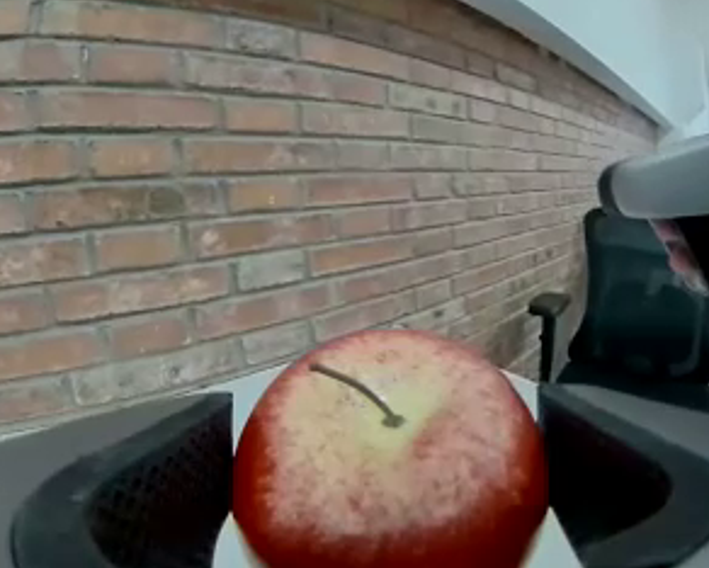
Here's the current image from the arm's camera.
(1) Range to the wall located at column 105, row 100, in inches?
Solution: about 14.2 inches
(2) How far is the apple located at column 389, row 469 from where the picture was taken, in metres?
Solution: about 0.081 metres
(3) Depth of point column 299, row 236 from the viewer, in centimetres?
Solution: about 55.8 centimetres
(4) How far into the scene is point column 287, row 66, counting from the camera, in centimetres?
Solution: about 47.9 centimetres
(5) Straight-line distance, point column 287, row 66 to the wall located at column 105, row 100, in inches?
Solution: about 10.0 inches
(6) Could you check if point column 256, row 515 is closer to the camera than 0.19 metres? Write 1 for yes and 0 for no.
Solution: 1
